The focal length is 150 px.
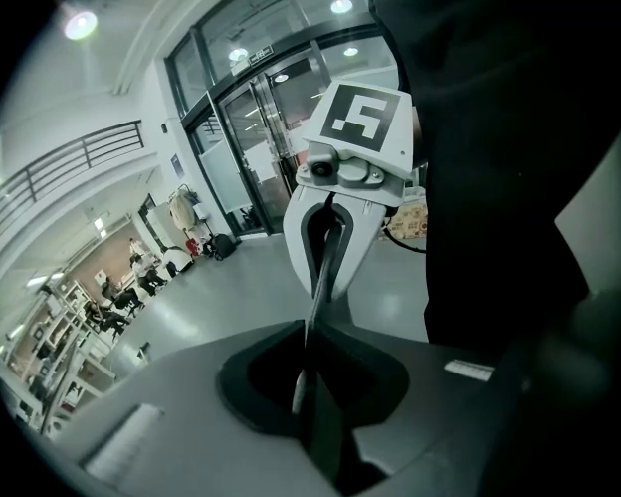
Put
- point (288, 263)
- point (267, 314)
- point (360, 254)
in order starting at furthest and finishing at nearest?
point (288, 263) → point (267, 314) → point (360, 254)

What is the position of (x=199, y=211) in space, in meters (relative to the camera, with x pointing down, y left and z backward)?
(-0.643, 1.925, -2.226)

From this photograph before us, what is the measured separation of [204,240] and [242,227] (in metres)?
0.869

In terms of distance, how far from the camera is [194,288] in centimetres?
205.5

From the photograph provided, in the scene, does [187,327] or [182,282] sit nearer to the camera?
[187,327]

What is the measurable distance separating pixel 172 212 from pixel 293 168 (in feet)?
8.310

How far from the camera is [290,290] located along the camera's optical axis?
151.3 centimetres

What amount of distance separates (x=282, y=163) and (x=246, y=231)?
1.691m

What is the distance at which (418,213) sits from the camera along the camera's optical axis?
1.403 meters

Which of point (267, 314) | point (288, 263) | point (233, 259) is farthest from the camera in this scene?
point (233, 259)

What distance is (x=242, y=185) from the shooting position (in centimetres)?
239.0

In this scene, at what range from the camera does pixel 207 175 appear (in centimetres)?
243.4

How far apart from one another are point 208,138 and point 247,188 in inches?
50.44

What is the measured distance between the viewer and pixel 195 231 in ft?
9.078

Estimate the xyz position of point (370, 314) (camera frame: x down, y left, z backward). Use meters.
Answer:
(0.514, -0.471, -1.076)

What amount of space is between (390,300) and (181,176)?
3.792 m

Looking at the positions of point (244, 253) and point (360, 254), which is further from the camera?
point (244, 253)

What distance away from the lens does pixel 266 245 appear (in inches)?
99.71

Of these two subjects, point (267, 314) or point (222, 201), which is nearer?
point (267, 314)

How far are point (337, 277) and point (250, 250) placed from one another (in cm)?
264.8

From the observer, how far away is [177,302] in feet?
6.083

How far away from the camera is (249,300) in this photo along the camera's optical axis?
154.6 centimetres

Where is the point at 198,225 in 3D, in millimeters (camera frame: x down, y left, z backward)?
(-476, 2308, -2666)
